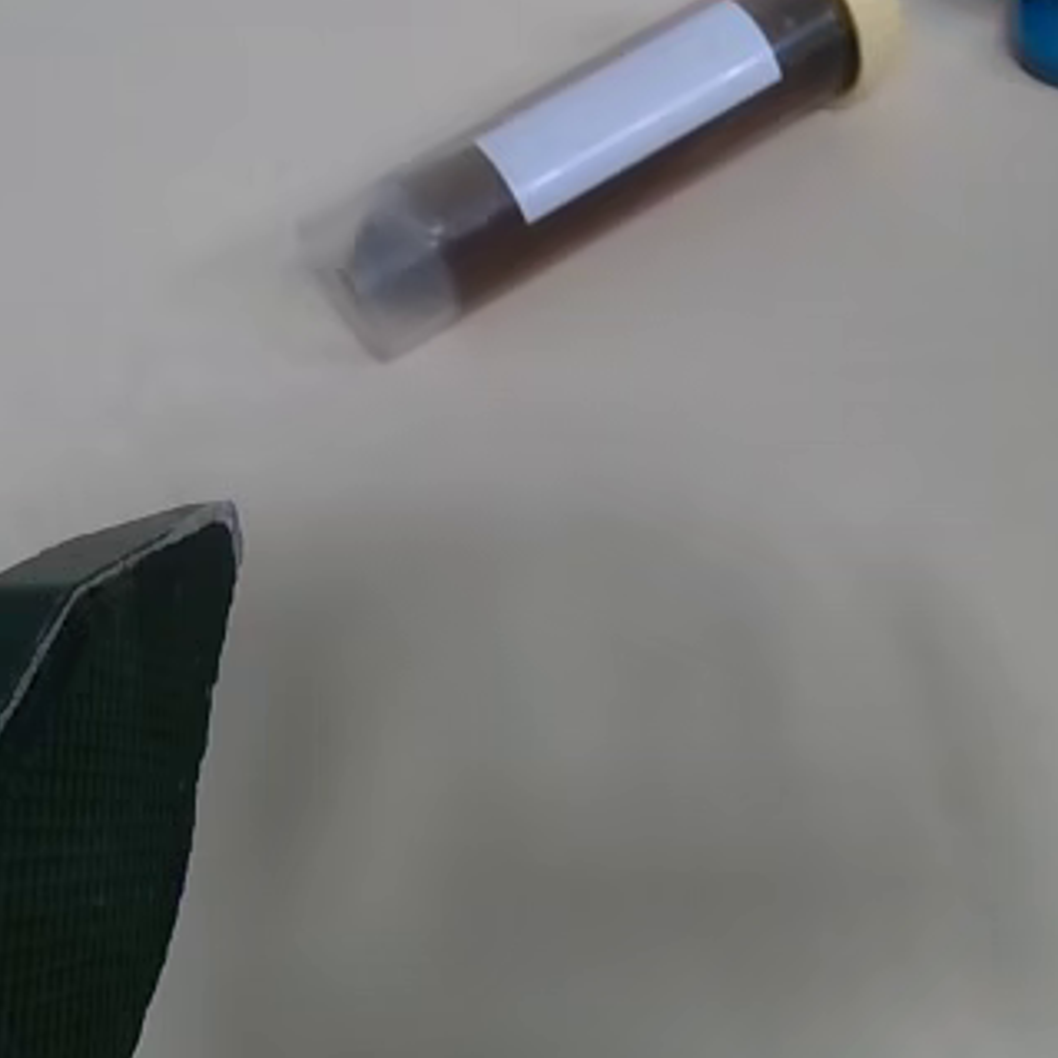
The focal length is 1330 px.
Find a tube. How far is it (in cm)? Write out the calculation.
Position in the image: (800, 31)
Edge pixels: (571, 73), (649, 200)
Span in the image = √((649 − 571)² + (200 − 73)²) = 149 px
Actual span ≈ 2.6 cm
Depth = focal length × actual span / span in the image = 1330 × 2.6 / 149 = 23.2 cm
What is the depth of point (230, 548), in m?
0.10
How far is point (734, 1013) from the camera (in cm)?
14.3
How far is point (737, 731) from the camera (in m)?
0.17
